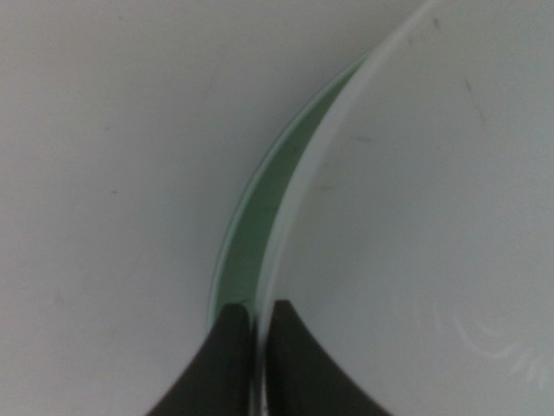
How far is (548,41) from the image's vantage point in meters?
0.132

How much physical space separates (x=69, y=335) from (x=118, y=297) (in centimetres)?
1.8

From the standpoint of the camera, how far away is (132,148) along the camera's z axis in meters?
0.153

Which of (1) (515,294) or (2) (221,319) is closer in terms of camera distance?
(2) (221,319)

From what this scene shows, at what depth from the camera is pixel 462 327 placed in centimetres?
14.7

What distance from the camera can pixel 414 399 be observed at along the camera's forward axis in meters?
0.149

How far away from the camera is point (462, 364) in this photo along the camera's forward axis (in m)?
0.151

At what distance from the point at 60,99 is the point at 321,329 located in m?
0.096

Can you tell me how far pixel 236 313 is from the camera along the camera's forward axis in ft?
0.355

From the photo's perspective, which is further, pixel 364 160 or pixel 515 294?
pixel 515 294

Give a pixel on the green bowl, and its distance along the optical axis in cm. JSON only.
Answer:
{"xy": [260, 220], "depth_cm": 16.1}

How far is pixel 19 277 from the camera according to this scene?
0.492ft

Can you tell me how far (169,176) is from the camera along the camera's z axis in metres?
0.156

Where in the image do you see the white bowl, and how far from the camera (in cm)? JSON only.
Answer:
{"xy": [450, 208], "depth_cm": 13.7}

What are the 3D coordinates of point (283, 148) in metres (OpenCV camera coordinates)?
(0.002, -0.018, 0.162)

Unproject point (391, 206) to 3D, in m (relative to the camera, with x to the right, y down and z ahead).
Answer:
(0.028, 0.000, 0.132)

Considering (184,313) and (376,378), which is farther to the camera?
(184,313)

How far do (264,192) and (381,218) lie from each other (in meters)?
0.042
